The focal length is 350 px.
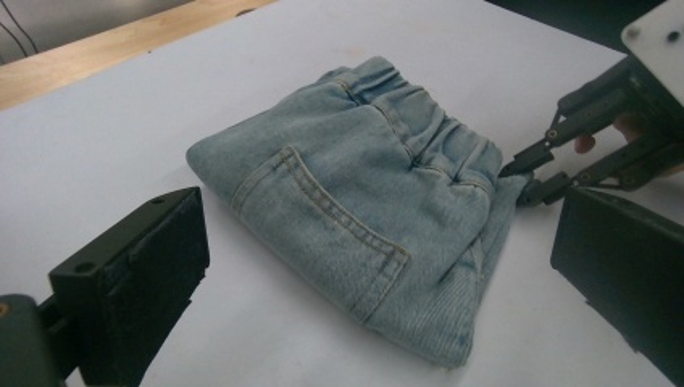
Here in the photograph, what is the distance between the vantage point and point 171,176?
254 mm

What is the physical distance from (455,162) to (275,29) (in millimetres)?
274

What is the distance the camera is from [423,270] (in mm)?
182

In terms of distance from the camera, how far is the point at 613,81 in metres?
0.218

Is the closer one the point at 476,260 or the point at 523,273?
the point at 476,260

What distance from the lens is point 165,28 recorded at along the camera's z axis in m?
0.410

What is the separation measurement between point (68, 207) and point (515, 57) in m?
0.447

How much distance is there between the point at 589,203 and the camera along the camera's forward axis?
0.080 metres

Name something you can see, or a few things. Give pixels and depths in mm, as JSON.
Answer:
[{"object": "jeans", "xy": [363, 210], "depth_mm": 203}]

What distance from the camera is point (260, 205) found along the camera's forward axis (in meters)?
0.196

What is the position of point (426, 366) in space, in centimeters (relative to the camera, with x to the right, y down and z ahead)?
(4.6, 9.4, 19.0)

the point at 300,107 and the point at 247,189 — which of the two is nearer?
the point at 247,189

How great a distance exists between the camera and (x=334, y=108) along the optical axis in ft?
0.749

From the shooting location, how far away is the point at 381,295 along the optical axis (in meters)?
0.179

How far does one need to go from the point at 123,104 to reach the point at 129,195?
0.103m

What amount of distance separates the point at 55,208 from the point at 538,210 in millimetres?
339

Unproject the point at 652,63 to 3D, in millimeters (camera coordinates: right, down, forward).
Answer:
(158, -66, 177)

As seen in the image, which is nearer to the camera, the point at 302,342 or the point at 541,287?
the point at 302,342
